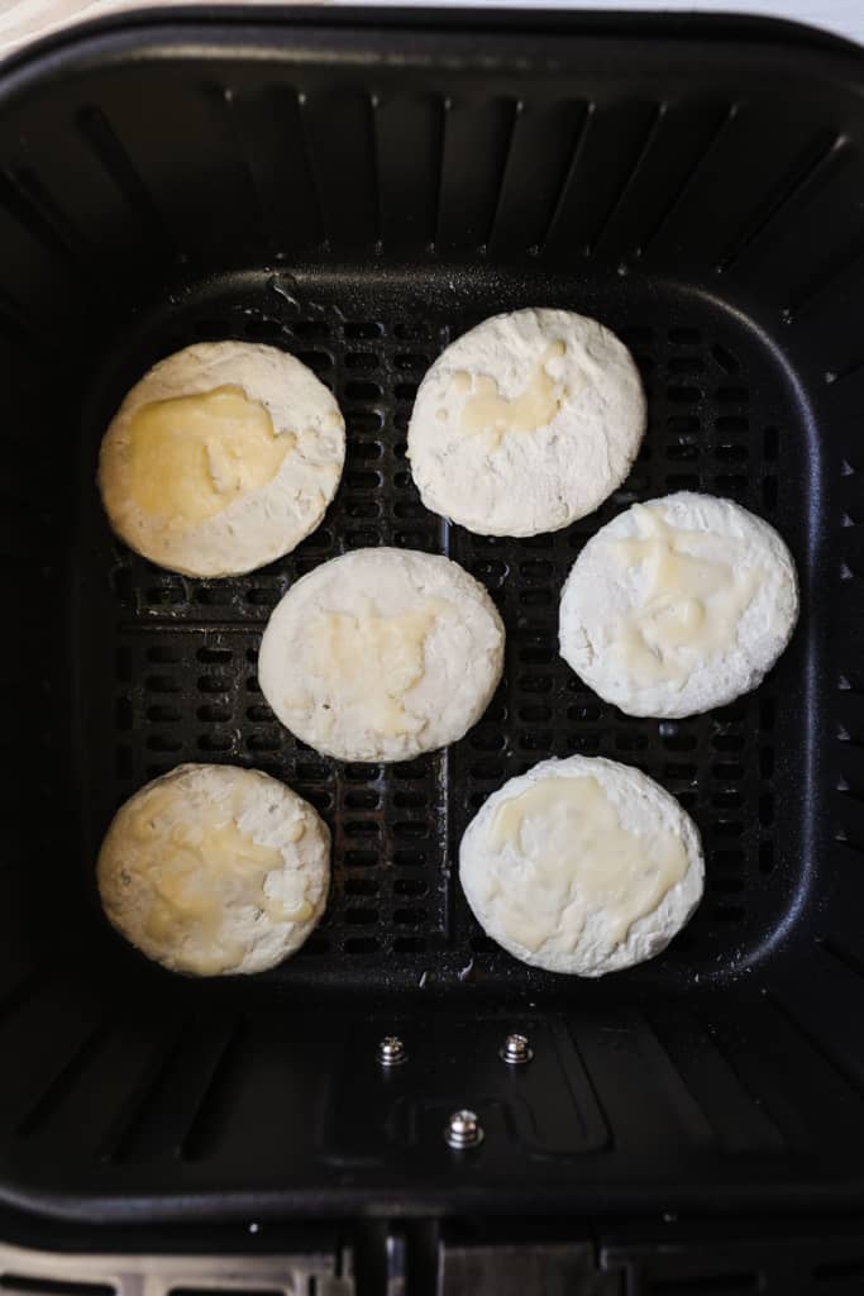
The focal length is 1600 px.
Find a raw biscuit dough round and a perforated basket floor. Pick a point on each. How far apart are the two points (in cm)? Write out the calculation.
Raw biscuit dough round: pixel (382, 654), depth ≈ 45.3 cm
Perforated basket floor: pixel (525, 584), depth ≈ 47.1 cm
Difference across the image ≈ 4.6 cm
Depth difference = 47.1 - 45.3 = 1.8 cm
Distance = √(difference across the image² + depth difference²) = √(4.6² + 1.8²) = 4.9 cm
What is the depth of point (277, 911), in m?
0.45
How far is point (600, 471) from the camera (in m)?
0.46
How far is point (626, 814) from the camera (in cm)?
45.1
